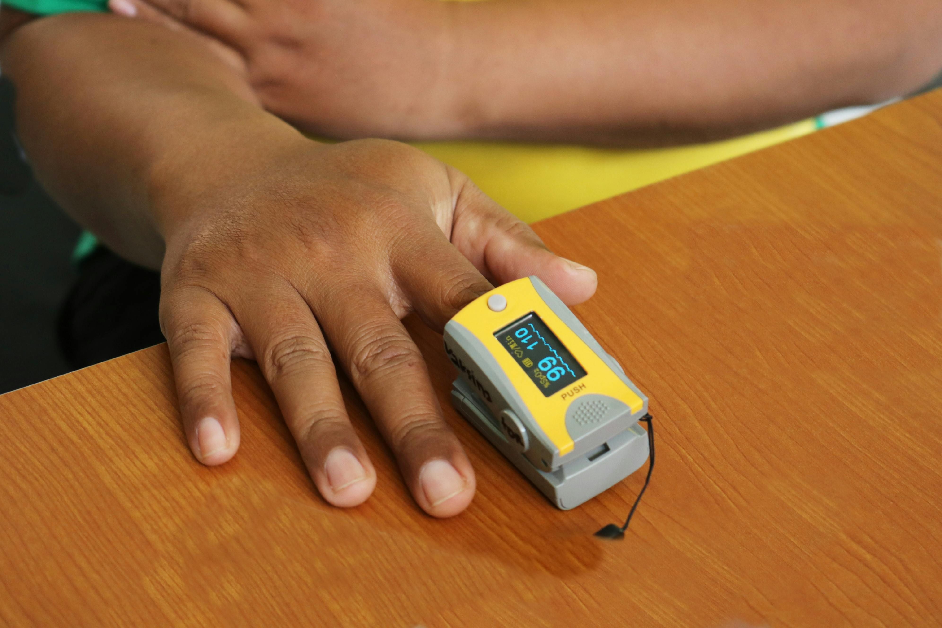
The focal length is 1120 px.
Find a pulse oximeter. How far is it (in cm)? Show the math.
Position in the image: (546, 392)
Endpoints: (473, 301), (616, 482)
Size in pixels = sqrt((616 - 473)^2 + (482 - 301)^2) = 231 px
Real size: about 5.6 cm
Distance = focal length * real size / size in pixels = 1120 * 5.6 / 231 = 27.2 cm
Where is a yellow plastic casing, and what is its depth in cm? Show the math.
Position in the image: (516, 375)
Endpoints: (482, 296), (631, 411)
Size in pixels = sqrt((631 - 482)^2 + (411 - 296)^2) = 188 px
Real size: about 4.6 cm
Distance = focal length * real size / size in pixels = 1120 * 4.6 / 188 = 27.4 cm
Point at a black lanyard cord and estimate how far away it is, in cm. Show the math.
Position in the image: (647, 480)
Endpoints: (614, 538), (650, 415)
Size in pixels = sqrt((650 - 614)^2 + (538 - 415)^2) = 128 px
Real size: about 3.0 cm
Distance = focal length * real size / size in pixels = 1120 * 3.0 / 128 = 26.2 cm
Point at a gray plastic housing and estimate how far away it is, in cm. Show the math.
Position in the image: (583, 418)
Endpoints: (444, 337), (626, 474)
Size in pixels = sqrt((626 - 444)^2 + (474 - 337)^2) = 228 px
Real size: about 5.5 cm
Distance = focal length * real size / size in pixels = 1120 * 5.5 / 228 = 27.0 cm
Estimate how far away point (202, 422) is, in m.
0.282
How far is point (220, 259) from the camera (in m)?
0.311
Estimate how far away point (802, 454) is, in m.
0.283
